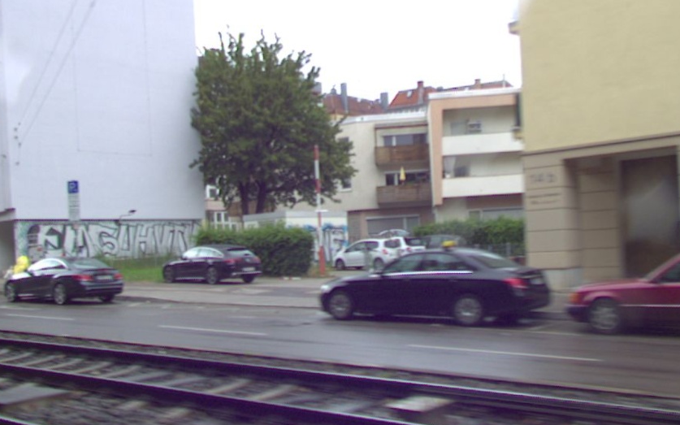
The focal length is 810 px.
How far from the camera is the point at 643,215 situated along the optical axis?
22.0 meters

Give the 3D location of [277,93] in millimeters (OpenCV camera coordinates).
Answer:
(-3480, -6436, 45100)

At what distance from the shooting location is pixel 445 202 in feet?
177

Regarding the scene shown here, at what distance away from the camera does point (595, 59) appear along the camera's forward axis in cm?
1909

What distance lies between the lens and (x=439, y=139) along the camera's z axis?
5275cm

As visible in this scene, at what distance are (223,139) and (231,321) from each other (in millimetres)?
29823

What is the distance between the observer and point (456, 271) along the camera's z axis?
51.2 ft

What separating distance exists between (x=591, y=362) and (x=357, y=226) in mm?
49105

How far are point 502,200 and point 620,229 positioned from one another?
32.0 metres

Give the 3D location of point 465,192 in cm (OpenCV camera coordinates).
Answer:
(806, -123, 5273)

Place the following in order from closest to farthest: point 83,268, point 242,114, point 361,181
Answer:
point 83,268, point 242,114, point 361,181

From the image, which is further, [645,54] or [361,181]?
[361,181]

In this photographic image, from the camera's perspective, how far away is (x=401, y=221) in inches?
2288

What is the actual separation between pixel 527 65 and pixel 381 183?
37.8 m

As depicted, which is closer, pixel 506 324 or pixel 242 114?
pixel 506 324

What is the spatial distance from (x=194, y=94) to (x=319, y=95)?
8291mm

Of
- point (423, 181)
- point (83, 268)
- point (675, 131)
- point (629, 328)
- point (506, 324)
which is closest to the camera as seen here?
point (629, 328)

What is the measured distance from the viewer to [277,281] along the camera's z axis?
28.5m

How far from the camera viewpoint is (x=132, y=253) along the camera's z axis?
42005 millimetres

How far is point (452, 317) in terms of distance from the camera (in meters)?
15.9

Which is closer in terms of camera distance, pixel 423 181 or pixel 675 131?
pixel 675 131

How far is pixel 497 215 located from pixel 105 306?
124ft

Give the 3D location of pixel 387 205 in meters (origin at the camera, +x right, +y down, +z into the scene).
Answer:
(3.31, -0.41, 57.84)
